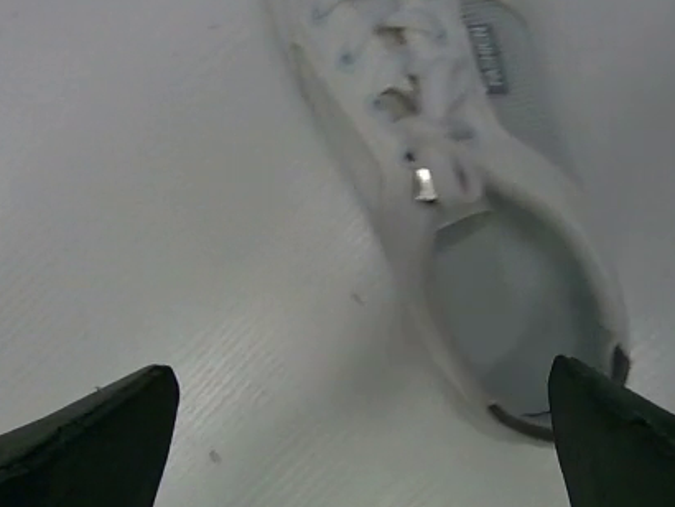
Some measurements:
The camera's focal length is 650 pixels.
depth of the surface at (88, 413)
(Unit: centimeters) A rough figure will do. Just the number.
11
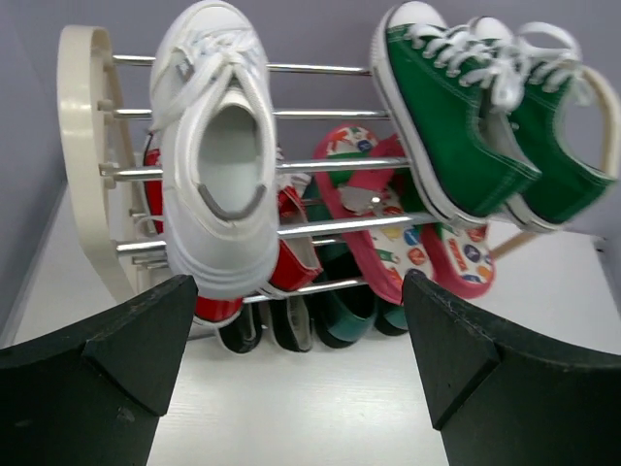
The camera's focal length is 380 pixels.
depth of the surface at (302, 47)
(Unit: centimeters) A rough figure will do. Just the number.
47
